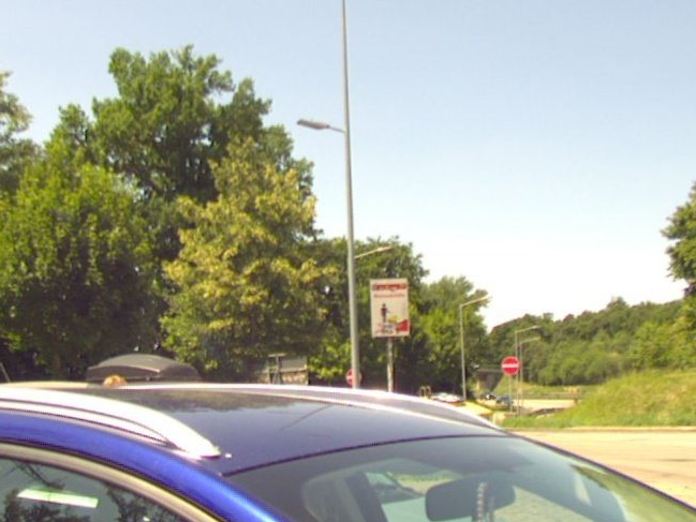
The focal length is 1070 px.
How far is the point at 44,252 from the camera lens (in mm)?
33387

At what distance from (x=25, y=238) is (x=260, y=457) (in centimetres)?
3320

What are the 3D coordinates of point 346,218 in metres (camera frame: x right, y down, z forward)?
(-0.14, -1.03, 27.70)

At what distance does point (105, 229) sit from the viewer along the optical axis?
115 ft

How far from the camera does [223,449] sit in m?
2.54

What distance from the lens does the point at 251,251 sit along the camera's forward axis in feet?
78.9

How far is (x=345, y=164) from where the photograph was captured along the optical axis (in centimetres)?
2795

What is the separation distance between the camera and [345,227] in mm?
27771

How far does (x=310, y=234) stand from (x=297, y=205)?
950 mm

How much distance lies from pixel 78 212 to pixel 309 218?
13.6 m

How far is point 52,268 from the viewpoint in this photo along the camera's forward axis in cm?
3333

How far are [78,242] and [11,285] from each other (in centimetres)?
269

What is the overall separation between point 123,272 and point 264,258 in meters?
12.2

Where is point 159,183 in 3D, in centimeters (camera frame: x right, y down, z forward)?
(-1290, -511, 7225)

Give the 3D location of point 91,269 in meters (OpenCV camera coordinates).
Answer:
(-8.34, 0.22, 34.08)

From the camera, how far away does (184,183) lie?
2818 inches

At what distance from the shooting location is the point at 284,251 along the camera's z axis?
24738 mm
